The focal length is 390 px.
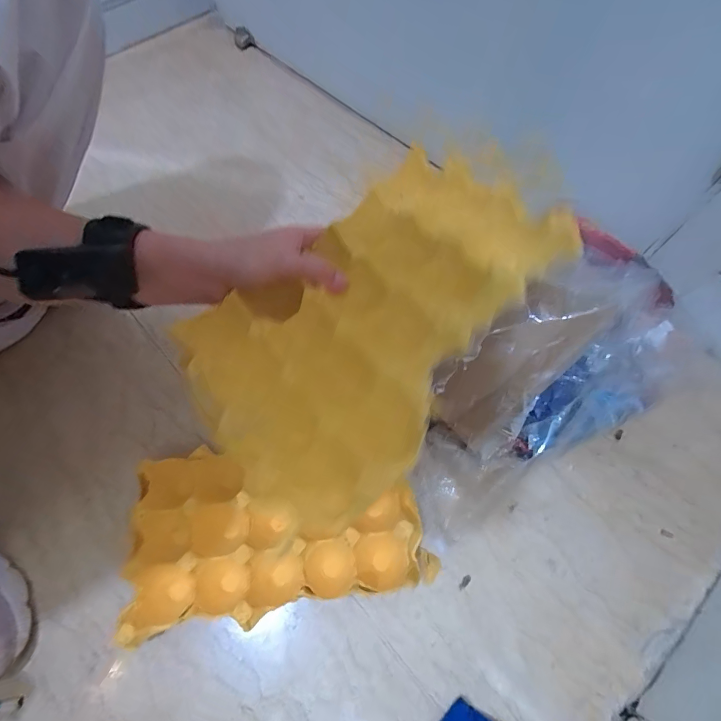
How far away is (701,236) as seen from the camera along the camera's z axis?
439 mm

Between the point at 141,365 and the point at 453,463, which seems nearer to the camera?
the point at 453,463

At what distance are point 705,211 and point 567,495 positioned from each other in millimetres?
341

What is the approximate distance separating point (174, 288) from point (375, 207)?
0.177m

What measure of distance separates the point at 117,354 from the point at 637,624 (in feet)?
2.171

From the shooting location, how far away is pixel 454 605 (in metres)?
0.401

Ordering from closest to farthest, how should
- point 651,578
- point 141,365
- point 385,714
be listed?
point 385,714, point 651,578, point 141,365

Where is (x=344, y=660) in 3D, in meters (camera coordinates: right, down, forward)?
(-0.016, 0.293, 0.382)

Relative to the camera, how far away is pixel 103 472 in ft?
1.495

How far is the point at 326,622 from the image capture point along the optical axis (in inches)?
15.62

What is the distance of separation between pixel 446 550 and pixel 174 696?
0.296 m

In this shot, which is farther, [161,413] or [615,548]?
[161,413]

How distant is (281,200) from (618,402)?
20.96 inches

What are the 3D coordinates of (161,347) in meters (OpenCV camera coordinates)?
(-0.265, -0.017, 0.520)

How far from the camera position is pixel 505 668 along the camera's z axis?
378 millimetres

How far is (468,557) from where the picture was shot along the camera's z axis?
417 millimetres

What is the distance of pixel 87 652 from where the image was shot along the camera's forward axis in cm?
38.4

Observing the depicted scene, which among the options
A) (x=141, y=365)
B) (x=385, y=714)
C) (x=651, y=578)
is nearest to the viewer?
(x=385, y=714)

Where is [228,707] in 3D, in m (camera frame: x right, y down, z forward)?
(-0.124, 0.326, 0.368)

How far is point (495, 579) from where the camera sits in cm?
41.1

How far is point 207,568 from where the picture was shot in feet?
1.218

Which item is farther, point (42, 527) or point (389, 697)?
point (42, 527)

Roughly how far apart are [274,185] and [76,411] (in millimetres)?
428
